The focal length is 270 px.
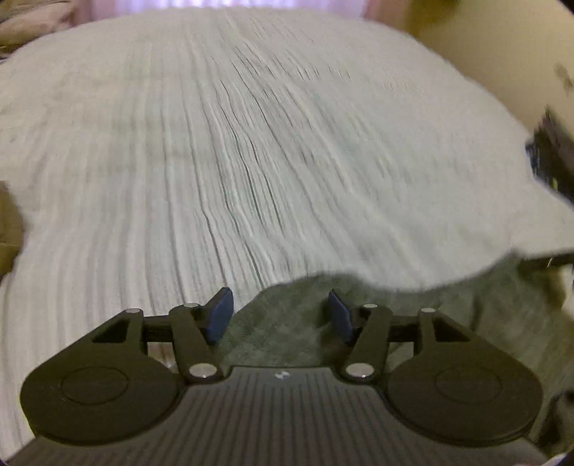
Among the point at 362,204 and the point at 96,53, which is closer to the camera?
the point at 362,204

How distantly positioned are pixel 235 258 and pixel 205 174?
0.09m

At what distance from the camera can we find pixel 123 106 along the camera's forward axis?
0.26m

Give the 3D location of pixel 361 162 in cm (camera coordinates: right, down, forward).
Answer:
(8.3, -7.0, 26.6)

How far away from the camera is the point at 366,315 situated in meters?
0.09

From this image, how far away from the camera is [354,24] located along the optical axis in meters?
0.77

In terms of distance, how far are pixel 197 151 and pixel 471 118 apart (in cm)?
58.4

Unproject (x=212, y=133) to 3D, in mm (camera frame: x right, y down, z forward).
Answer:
(-70, -96, 248)

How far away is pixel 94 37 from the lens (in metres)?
0.41

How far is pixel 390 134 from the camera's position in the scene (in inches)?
12.16

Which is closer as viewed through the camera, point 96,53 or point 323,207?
point 323,207

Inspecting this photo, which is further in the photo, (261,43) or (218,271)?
(261,43)

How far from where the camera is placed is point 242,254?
0.564ft

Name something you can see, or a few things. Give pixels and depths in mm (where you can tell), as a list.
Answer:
- grey-green garment (453,303)
- white bed (251,143): 249 mm

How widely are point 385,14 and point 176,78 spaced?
6.204 ft

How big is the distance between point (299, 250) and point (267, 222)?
0.03m

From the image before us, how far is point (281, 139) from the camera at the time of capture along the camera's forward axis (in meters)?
0.26

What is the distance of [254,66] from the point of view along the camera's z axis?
0.36m
